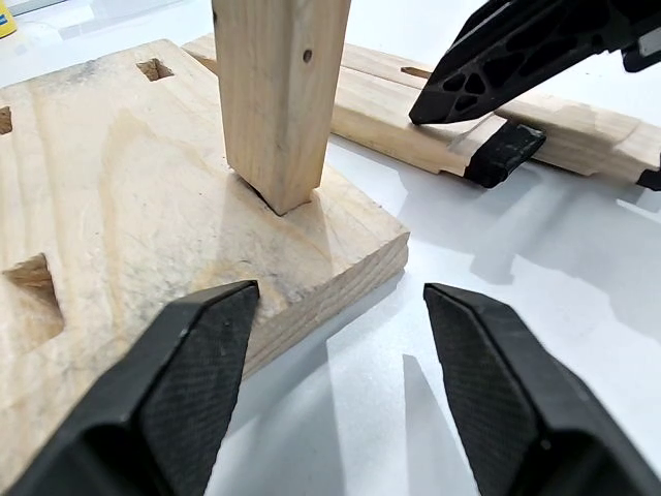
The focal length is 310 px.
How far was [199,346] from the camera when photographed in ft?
0.212

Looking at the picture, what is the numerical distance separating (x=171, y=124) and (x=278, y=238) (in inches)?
3.48

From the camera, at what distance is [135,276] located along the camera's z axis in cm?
9.6

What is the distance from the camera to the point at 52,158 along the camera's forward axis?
12.9 cm

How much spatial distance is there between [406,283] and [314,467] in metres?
0.075

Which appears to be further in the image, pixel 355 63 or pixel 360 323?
pixel 355 63

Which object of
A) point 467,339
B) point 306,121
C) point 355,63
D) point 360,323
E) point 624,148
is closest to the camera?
point 467,339

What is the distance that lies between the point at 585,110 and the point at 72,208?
0.818 feet

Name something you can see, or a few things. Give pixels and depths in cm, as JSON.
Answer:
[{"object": "standing leg", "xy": [279, 93], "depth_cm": 8.6}]

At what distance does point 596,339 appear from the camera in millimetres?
116

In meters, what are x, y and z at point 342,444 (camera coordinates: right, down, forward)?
(0.002, 0.054, 0.097)

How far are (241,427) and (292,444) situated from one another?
0.059 ft

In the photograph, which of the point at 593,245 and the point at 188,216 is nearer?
the point at 188,216

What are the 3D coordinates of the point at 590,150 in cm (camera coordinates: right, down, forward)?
(13.1, -6.2, 16.2)

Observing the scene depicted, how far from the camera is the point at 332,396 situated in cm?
10.6

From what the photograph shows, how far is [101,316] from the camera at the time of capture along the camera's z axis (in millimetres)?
87

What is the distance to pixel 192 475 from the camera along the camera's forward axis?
6.2 cm

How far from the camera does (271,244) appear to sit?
4.21 inches
